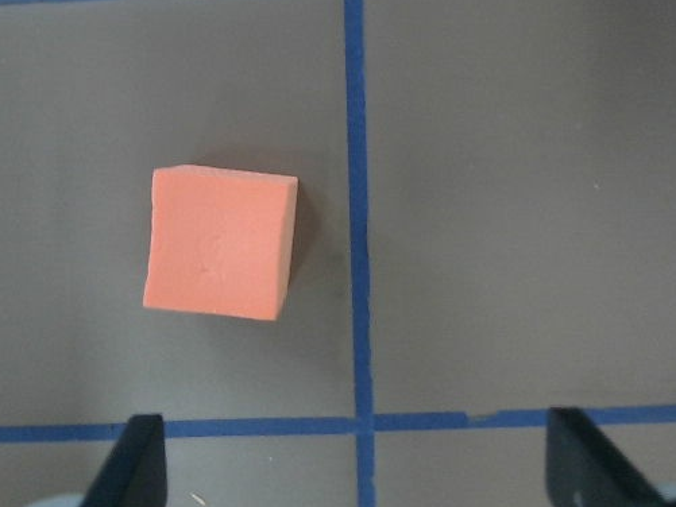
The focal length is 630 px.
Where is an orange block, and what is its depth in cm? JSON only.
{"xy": [223, 221], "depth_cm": 26.9}
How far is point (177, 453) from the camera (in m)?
0.34
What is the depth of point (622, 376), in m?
0.33
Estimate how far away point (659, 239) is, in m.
0.32
